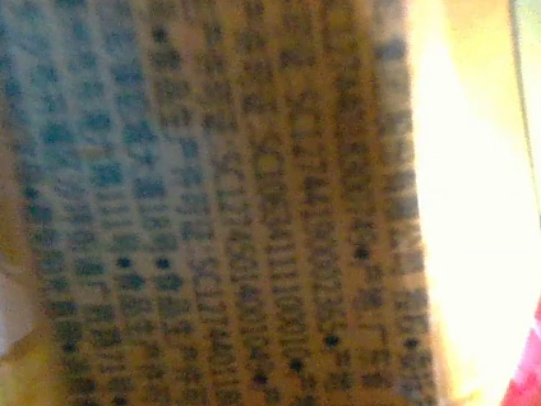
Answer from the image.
is the spot at pixel 77,166 further away than 1 inch from cam
Reply YES or NO.
YES.
How far from the camera would you say the spot at pixel 183,75 is? [inches] Roughly is fine.
2 inches.
Tell me the distance between the camera and the spot at pixel 285,128. [inches] Roughly is fine.
2 inches.
The spot at pixel 300,63 — depth? [inches] Roughly is fine.
2 inches.
Less than 3.1 inches between the lens and the spot at pixel 447,381? Reply YES or NO.
YES.
